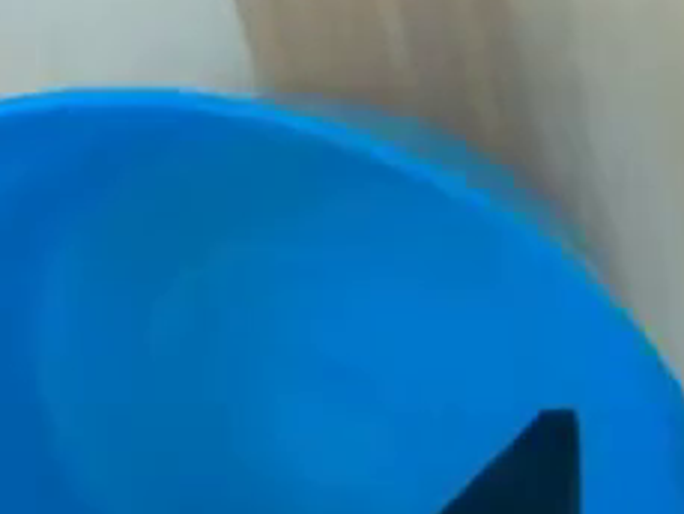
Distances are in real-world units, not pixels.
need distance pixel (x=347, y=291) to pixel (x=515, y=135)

about 35 millimetres

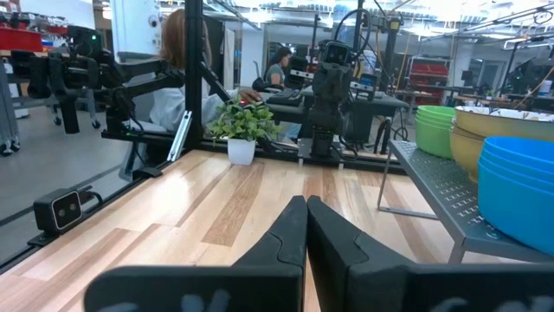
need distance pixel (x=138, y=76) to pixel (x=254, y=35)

about 3715 millimetres

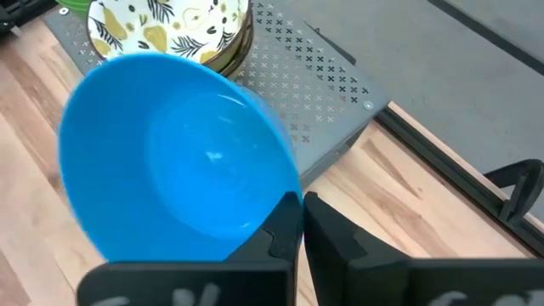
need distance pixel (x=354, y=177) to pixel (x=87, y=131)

about 328 millimetres

